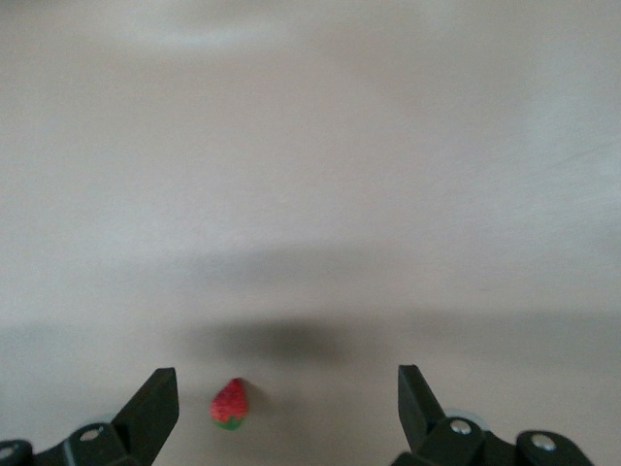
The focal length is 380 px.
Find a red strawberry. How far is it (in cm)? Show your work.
Location: (229, 405)
Endpoints: (219, 426), (242, 385)
Apparent size = √((242 − 219)² + (426 − 385)²) = 47 px
Actual size ≈ 4.0 cm
Depth = focal length × actual size ÷ apparent size = 380 × 4.0 ÷ 47 = 32.3 cm
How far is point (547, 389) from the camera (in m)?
0.266
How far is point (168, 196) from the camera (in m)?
0.344
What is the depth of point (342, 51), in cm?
29.7
